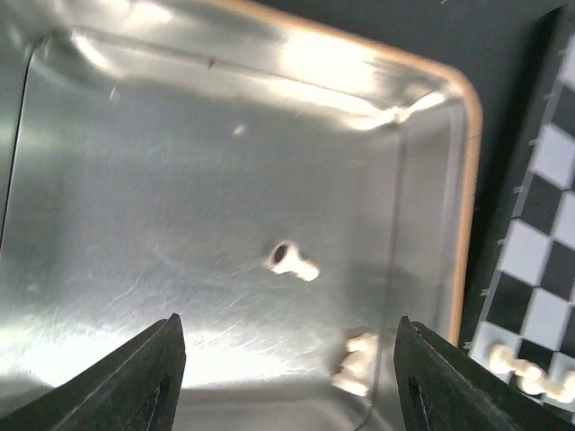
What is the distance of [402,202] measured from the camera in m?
0.192

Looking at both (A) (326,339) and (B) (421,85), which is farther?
(A) (326,339)

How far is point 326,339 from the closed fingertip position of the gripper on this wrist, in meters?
0.097

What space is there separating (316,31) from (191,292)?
0.122 meters

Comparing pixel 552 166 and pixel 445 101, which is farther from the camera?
pixel 552 166

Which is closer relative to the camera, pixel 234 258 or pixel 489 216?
pixel 234 258

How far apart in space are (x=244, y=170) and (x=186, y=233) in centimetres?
4.1

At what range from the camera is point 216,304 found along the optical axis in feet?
0.551

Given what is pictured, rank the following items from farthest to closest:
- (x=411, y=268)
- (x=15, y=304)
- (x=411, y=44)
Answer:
1. (x=411, y=44)
2. (x=411, y=268)
3. (x=15, y=304)

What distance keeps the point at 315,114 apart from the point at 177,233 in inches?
3.61

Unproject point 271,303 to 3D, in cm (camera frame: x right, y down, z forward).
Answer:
(-0.8, 4.3, 17.6)

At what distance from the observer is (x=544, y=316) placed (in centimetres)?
21.4

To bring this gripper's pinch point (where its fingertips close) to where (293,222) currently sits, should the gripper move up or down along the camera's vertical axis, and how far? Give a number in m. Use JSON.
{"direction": "up", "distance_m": 0.031}

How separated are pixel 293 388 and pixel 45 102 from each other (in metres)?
0.175

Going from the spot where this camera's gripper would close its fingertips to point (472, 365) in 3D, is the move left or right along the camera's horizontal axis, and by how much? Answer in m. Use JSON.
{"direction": "right", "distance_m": 0.034}

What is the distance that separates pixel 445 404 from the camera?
0.217 feet

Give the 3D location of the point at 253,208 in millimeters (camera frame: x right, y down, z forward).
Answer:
(-17, -5, 173)

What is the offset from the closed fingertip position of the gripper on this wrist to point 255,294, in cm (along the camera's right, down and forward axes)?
(-1.7, 0.4, 7.8)

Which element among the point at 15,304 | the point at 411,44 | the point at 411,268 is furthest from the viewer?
the point at 411,44

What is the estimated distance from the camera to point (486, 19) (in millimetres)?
220

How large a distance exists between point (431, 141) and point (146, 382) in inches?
6.22

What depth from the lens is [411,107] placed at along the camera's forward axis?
6.99 inches

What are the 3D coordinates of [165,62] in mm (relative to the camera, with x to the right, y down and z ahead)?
(-56, -71, 160)

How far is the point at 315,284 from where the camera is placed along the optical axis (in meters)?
0.183

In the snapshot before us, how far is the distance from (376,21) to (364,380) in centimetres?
19.8

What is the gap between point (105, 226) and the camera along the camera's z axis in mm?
154

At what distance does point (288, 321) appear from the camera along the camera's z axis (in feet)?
0.587
